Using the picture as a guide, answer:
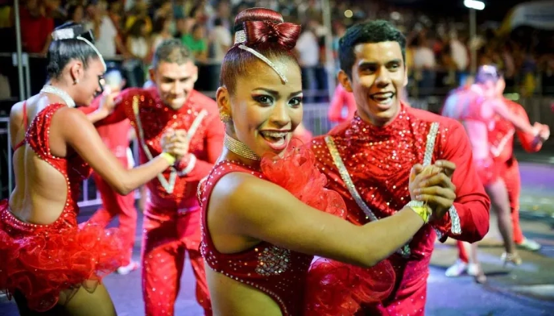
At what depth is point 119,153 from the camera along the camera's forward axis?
238 inches

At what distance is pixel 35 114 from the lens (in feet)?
8.59

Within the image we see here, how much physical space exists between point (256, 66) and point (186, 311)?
3256 mm

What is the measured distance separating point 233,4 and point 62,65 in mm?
9086

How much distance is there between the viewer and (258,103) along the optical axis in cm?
169

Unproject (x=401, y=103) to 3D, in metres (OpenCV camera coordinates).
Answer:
(0.57, -0.25, 2.61)

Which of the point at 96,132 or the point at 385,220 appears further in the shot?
the point at 96,132

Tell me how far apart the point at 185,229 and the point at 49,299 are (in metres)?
1.03

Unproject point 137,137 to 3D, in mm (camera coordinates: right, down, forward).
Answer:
(-868, -125, 3561)

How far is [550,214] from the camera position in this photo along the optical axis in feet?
26.0

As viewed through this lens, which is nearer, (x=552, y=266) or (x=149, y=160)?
(x=149, y=160)

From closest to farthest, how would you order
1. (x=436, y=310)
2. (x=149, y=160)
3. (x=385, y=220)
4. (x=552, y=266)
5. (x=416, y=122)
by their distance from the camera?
(x=385, y=220) < (x=416, y=122) < (x=149, y=160) < (x=436, y=310) < (x=552, y=266)

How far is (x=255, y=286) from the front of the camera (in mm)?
1728

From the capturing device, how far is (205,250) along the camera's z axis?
70.7 inches

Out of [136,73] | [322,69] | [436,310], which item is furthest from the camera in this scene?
[322,69]

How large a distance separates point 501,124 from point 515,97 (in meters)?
10.8

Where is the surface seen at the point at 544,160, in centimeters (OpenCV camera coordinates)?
(573, 5, 1225)

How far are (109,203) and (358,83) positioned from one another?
11.5 feet

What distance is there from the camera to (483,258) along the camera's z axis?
6066 mm

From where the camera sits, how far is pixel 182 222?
3418 millimetres

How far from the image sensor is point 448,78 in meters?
14.8

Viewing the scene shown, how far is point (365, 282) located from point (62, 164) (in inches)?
59.5

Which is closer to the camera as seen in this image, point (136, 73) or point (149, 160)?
point (149, 160)
